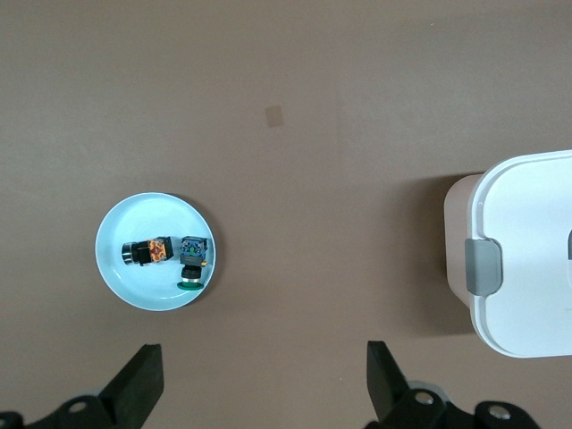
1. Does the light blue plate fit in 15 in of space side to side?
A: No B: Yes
B
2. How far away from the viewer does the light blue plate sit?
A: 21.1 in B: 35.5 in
A
